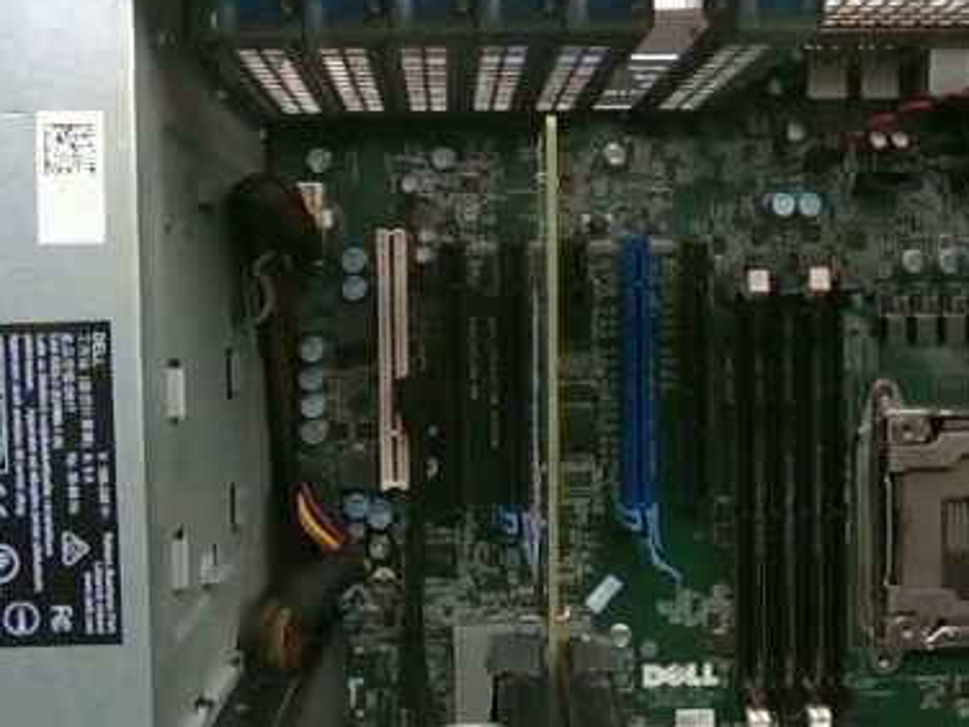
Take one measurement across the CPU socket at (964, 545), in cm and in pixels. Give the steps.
Actual span ~ 8.4 cm
Edges: (962, 409), (966, 649)
Span in pixels = sqrt((966 - 962)**2 + (649 - 409)**2) = 240 px
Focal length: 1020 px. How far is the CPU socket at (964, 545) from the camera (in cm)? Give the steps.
Distance = focal length * actual span / span in pixels = 1020 * 8.4 / 240 = 35.7 cm
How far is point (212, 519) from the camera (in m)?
0.26
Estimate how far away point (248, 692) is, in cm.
26.1
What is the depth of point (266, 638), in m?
0.28
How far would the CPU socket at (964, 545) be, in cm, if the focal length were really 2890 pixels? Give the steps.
Distance = focal length * actual span / span in pixels = 2890 * 8.4 / 240 = 101.2 cm
